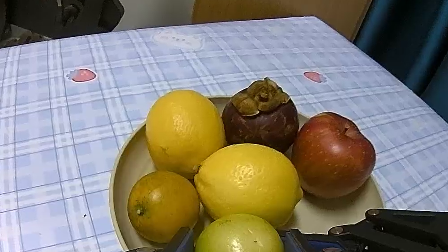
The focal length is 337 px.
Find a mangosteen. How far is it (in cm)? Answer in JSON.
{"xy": [261, 118], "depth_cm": 23.4}
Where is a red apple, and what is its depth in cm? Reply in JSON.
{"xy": [333, 154], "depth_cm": 21.7}
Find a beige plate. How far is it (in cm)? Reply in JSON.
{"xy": [116, 194], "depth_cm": 19.7}
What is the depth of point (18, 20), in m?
0.854
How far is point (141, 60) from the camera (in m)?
0.343
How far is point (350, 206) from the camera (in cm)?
25.2
